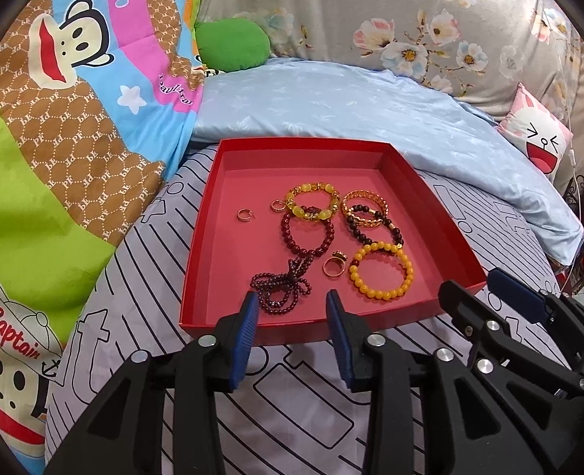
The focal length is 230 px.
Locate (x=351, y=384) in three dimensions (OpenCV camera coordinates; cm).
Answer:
(1.9, 4.8, 6.4)

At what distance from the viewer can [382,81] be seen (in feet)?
2.313

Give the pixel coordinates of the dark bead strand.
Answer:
[280, 288]

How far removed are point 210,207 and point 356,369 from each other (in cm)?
19.7

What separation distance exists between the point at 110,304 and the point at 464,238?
341 millimetres

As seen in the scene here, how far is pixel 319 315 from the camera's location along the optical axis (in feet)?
0.598

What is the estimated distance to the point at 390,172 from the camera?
306 millimetres

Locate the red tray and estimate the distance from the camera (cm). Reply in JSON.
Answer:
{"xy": [200, 231], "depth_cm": 18.0}

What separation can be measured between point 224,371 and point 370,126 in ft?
1.410

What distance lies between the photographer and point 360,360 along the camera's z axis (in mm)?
70

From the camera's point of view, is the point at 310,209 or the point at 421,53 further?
the point at 421,53

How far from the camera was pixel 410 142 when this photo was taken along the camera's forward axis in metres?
0.353

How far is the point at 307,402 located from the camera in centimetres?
13.6

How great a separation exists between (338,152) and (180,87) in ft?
1.218

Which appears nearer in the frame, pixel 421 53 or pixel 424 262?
pixel 424 262

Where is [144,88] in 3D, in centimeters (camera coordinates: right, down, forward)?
(-26.6, -26.8, 29.6)

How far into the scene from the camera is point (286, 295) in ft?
0.611

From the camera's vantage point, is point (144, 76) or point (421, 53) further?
point (421, 53)

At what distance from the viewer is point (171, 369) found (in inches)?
2.56
